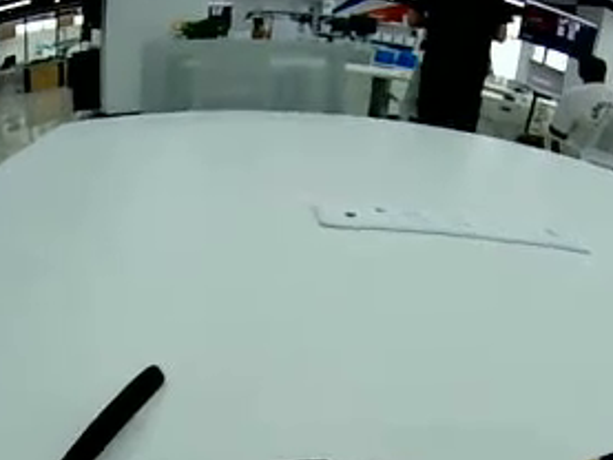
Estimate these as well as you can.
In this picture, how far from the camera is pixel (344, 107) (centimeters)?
It's about 102.0cm away.
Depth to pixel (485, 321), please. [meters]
That's 0.290m.
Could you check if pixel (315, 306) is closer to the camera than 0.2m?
nope
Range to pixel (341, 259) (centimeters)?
Roughly 34.8cm.
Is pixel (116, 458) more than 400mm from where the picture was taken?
nope
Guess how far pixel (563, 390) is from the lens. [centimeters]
It's about 23.2cm away.
